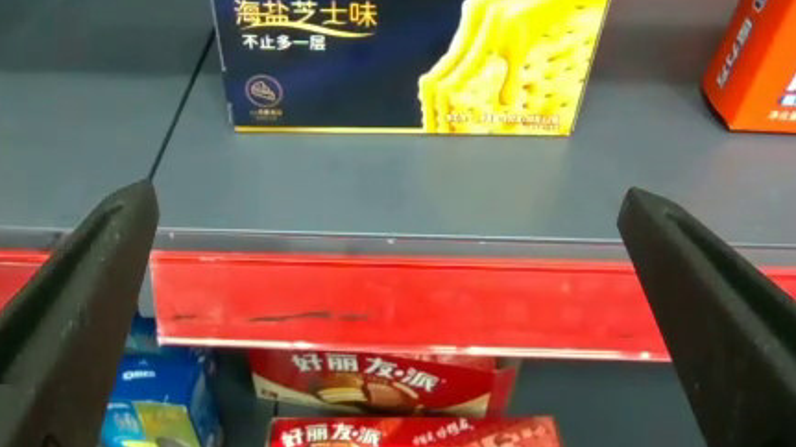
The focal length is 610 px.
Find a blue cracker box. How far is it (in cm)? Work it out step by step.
Location: (420, 10)
Opposite edges: (213, 12), (606, 12)
Size in the image = 606 - 213 = 393 px
Real size ≈ 16.6 cm
Depth = focal length * real size / size in the image = 610 * 16.6 / 393 = 25.8 cm
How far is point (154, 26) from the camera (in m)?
0.385
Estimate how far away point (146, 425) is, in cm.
53.1
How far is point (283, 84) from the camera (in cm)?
28.1
